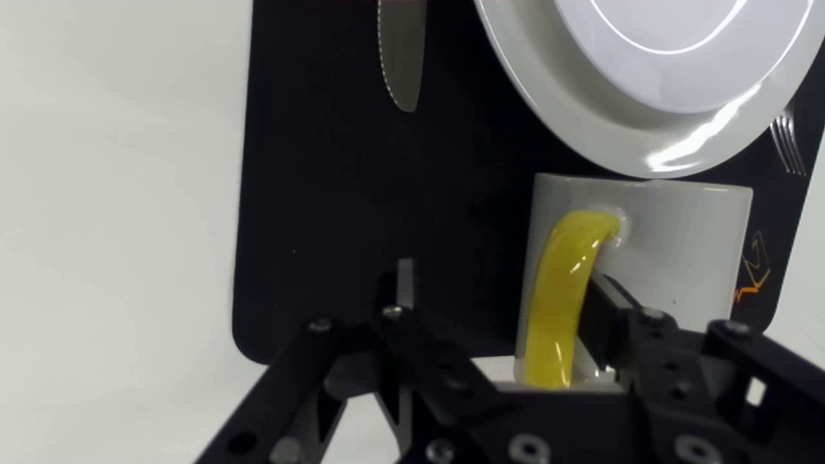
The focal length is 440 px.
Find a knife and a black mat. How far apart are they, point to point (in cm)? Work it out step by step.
Knife: pixel (403, 57), depth ≈ 18.7 cm
Black mat: pixel (361, 181), depth ≈ 19.1 cm
Difference across the image ≈ 5.5 cm
Depth difference = 19.1 − 18.7 = 0.4 cm
Straight-line distance = √(difference across the image² + depth difference²) = √(5.5² + 0.4²) = 5.5 cm
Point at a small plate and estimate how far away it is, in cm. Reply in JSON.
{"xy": [670, 71], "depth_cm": 20.9}
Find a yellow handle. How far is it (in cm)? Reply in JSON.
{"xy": [560, 303], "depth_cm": 16.4}
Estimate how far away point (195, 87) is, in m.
0.162
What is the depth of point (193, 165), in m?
0.167
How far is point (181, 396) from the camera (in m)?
0.181
